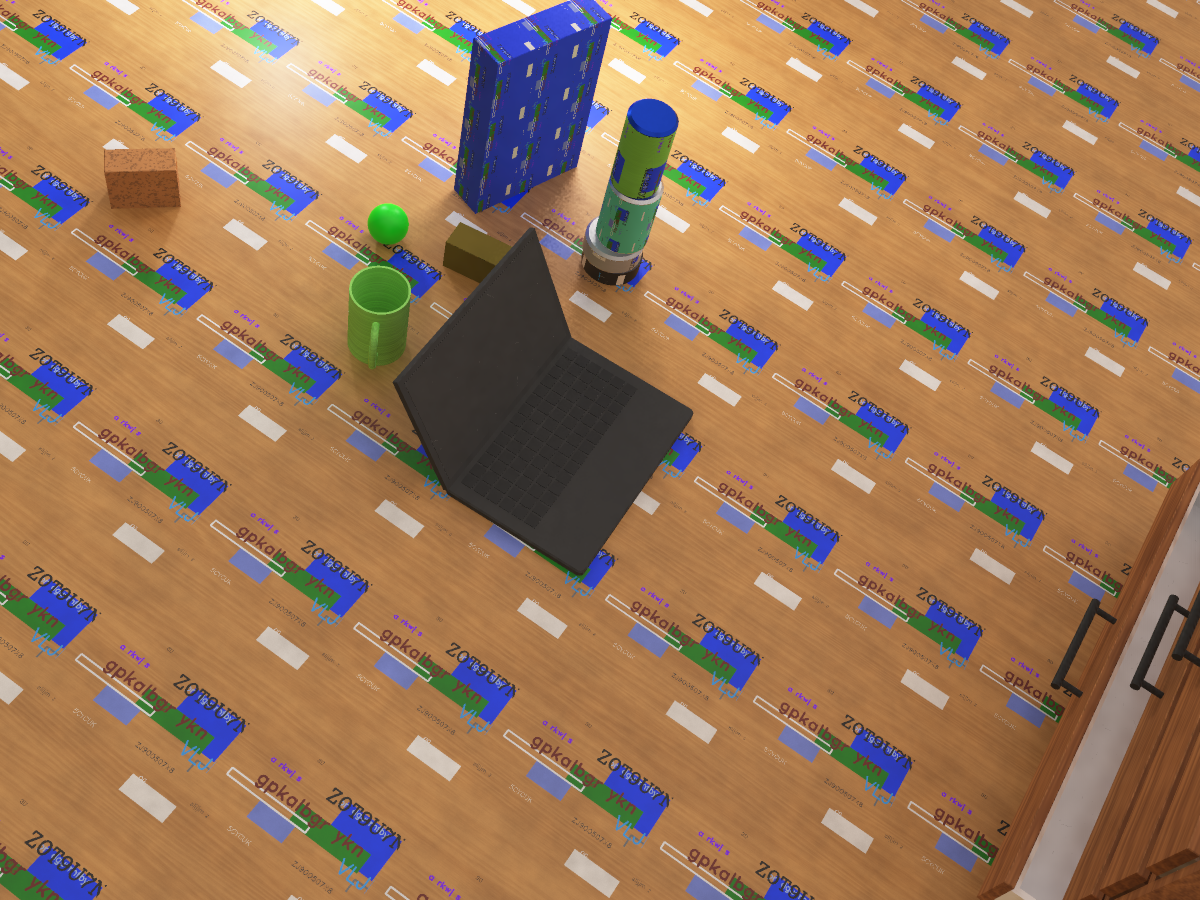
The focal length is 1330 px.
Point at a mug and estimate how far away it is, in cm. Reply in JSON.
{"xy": [378, 329], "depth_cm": 167.3}
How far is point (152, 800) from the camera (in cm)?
142.3
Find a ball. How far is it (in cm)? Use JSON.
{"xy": [388, 223], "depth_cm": 182.2}
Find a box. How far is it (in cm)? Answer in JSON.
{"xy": [142, 178], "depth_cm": 177.5}
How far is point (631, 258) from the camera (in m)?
1.85
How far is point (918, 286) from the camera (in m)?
2.01
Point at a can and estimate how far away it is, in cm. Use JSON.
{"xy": [626, 220], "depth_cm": 178.1}
